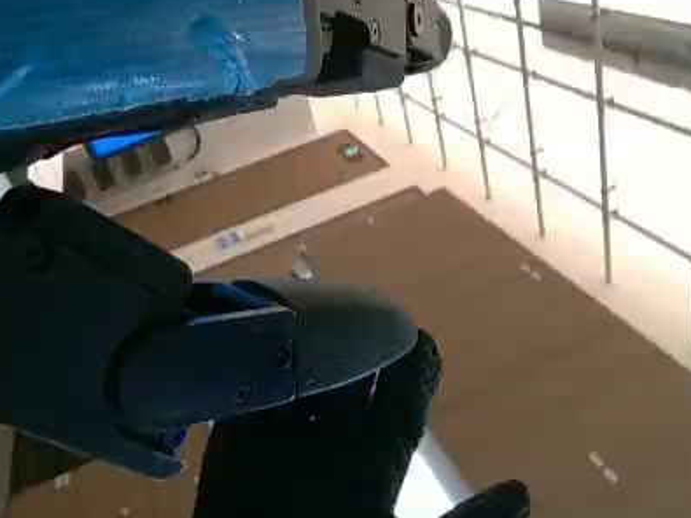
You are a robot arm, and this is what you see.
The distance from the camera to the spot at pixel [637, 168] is 3.1 m.
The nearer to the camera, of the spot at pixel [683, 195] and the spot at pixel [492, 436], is the spot at pixel [492, 436].
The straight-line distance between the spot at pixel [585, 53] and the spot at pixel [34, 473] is 2.8 m.
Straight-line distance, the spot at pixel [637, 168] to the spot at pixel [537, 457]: 1.5 m.
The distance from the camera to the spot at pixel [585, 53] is 3.1 m.
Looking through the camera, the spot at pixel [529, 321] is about 2.8 m away.
